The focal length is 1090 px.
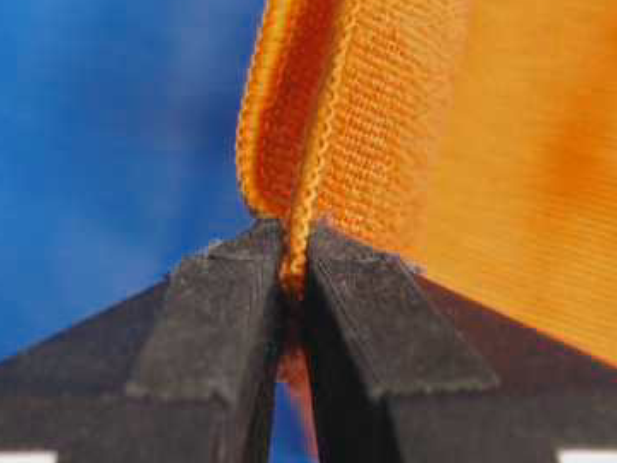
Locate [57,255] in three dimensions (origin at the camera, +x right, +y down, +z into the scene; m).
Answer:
(-0.061, 0.006, 0.262)

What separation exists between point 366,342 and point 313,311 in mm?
31

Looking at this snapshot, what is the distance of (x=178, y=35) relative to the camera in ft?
0.932

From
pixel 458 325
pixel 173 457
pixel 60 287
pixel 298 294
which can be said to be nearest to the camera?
pixel 173 457

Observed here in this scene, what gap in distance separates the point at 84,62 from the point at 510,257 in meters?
0.120

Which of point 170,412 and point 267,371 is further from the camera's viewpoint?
point 267,371

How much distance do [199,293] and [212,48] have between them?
0.553 feet

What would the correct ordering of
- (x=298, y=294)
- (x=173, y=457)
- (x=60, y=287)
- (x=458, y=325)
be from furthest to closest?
(x=60, y=287), (x=298, y=294), (x=458, y=325), (x=173, y=457)

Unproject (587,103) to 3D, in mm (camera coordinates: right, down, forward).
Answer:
(66, -30, 260)

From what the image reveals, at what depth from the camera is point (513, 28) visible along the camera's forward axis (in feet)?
0.879

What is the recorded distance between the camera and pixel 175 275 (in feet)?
0.437

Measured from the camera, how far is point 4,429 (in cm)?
8.7

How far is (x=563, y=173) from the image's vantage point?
0.254 meters

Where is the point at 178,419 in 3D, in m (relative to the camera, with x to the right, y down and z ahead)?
(-0.011, 0.016, 0.090)

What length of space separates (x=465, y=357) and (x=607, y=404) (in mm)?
17

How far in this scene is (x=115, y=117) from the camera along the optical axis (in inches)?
10.84

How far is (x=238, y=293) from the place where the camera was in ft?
0.401

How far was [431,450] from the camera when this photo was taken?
0.086 meters

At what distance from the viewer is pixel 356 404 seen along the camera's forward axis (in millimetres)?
108

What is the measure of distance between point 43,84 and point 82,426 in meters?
0.205

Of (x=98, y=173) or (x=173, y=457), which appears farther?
(x=98, y=173)

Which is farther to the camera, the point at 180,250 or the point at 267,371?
the point at 180,250

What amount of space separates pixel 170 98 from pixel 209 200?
3.1cm
